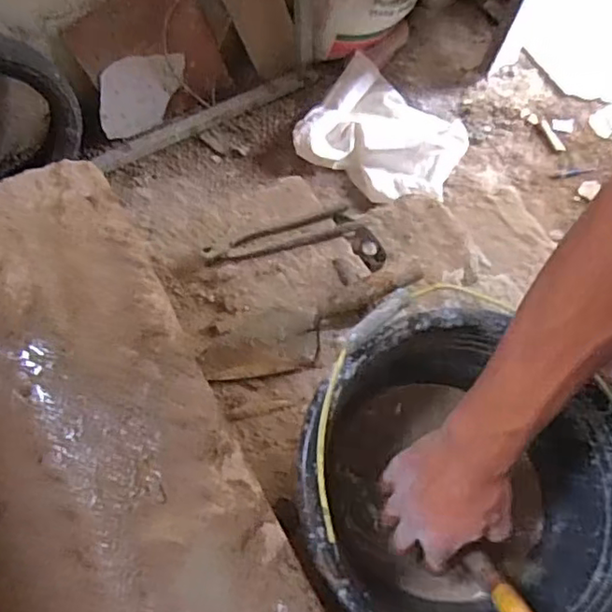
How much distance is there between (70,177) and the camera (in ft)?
1.774

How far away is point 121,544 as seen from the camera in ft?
1.438

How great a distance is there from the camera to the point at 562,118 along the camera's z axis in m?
1.799

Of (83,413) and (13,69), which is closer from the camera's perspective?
(83,413)

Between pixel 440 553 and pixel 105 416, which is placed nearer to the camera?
pixel 105 416

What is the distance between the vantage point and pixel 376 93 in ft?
5.753

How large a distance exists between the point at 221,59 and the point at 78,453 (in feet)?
4.764

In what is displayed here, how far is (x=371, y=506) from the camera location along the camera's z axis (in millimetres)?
663

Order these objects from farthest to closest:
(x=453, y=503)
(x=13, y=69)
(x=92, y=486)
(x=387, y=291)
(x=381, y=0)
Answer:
(x=381, y=0) > (x=13, y=69) > (x=387, y=291) > (x=453, y=503) > (x=92, y=486)

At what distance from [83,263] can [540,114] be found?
1630mm

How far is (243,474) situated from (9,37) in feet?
4.295

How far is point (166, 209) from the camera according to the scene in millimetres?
1672

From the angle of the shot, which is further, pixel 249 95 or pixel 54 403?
pixel 249 95

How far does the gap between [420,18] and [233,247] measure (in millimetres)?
1354

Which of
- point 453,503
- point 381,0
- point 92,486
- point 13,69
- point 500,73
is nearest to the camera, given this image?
point 92,486

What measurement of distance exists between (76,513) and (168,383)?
4.60 inches

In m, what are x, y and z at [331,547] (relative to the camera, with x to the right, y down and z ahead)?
(0.019, 0.193, 0.501)

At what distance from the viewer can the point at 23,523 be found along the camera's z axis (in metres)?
0.435

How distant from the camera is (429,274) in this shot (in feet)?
3.571

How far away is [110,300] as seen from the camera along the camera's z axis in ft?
1.660

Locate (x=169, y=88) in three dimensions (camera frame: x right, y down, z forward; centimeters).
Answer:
(-38.4, -61.4, 165.5)

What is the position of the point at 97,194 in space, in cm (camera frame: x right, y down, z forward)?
(-19.2, -10.3, 54.1)

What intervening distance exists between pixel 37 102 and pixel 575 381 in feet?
4.819
